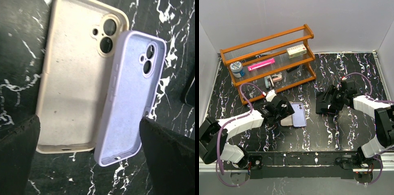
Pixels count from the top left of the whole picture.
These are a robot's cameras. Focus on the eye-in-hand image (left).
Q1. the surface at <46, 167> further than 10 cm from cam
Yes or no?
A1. yes

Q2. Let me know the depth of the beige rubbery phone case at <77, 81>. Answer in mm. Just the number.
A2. 176

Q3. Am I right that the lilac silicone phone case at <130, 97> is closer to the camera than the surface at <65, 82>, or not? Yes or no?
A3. no

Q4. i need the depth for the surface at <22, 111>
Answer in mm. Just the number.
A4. 163

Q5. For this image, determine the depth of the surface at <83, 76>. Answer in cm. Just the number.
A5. 17.8

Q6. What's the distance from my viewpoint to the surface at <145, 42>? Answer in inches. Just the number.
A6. 7.7

